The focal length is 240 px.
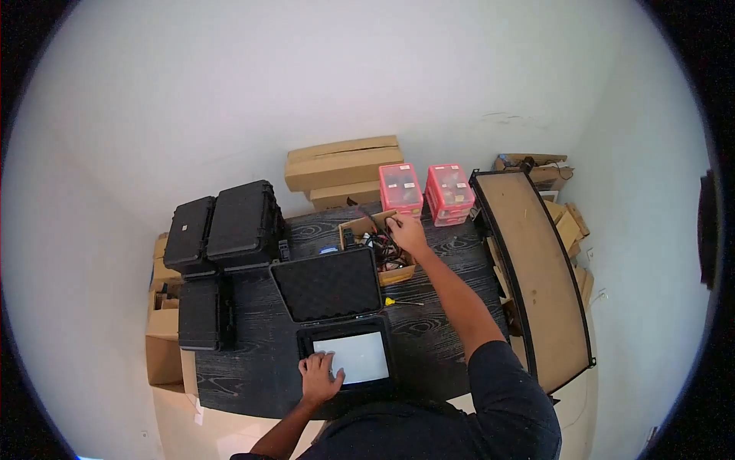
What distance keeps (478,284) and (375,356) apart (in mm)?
444

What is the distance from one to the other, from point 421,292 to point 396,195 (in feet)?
1.128

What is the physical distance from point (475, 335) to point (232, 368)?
2.562ft

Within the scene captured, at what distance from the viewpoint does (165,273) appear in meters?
1.318

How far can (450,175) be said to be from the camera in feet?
2.614

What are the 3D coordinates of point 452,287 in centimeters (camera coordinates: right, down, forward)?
(20.7, 12.6, 47.4)

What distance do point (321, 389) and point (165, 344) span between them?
104.0 cm

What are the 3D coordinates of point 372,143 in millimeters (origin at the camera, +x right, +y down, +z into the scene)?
(74, -435, 1125)

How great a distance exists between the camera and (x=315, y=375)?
548mm

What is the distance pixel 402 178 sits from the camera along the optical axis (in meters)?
0.851

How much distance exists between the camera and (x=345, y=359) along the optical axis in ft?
2.019

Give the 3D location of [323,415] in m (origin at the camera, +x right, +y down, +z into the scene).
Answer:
(-0.111, 0.596, 0.572)

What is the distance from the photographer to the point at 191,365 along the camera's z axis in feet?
2.167

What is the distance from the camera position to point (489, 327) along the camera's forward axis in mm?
378

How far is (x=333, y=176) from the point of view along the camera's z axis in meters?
1.083

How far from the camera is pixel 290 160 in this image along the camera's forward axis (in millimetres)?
1122

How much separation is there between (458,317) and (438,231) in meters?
0.472

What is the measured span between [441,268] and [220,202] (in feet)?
2.408
